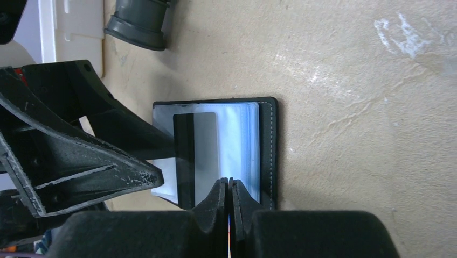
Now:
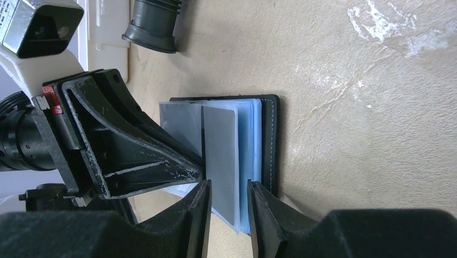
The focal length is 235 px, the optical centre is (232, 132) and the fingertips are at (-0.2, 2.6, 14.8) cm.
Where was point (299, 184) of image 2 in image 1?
[314, 199]
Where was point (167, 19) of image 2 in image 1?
[156, 12]
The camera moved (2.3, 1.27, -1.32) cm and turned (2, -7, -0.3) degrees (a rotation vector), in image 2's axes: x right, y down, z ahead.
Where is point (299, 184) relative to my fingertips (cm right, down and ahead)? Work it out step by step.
In image 1: (314, 199)
Lens distortion: small
Without the rotation = (314, 199) rotated by (-2, 7, 0.3) degrees = (349, 212)
Shift in x = 349 - 299 = 50 px
Pixels from centre = 349 - 232 = 117 px
Depth = (focal length × move right - pixels from centre × move ahead) / shift = (235 × 2.3 - 117 × (-1.32)) / 50 = (540.5 - (-154.44)) / 50 = 694.94 / 50 = 13.9 cm
Right of the camera = (x - centre x) × depth / focal length = (299 - 232) × 13.9 / 235 = 4.0 cm
Down from the camera = (y - centre y) × depth / focal length = (184 - 132) × 13.9 / 235 = 3.1 cm
Offset = (right, down, depth) - fingertips = (4.0, 3.1, 13.9) - (-0.2, 2.6, 14.8) = (4.2, 0.5, -0.9) cm
Is that point where the fingertips would close? maybe
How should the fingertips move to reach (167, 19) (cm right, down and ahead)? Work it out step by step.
In image 1: (156, 12)
Lens distortion: small
Without the rotation = (156, 12) rotated by (-2, 7, 0.3) degrees = (188, 25)
Shift in x = 188 - 167 = 21 px
Pixels from centre = 188 - 232 = -44 px
Depth = (focal length × move right - pixels from centre × move ahead) / shift = (235 × 2.3 - (-44) × (-1.32)) / 21 = (540.5 - 58.08) / 21 = 482.42 / 21 = 23.0 cm
Right of the camera = (x - centre x) × depth / focal length = (167 - 232) × 23.0 / 235 = -6.4 cm
Down from the camera = (y - centre y) × depth / focal length = (19 - 132) × 23.0 / 235 = -11.1 cm
Offset = (right, down, depth) - fingertips = (-6.4, -11.1, 23.0) - (-0.2, 2.6, 14.8) = (-6.2, -13.7, 8.2) cm
Is that point where the fingertips would close? no
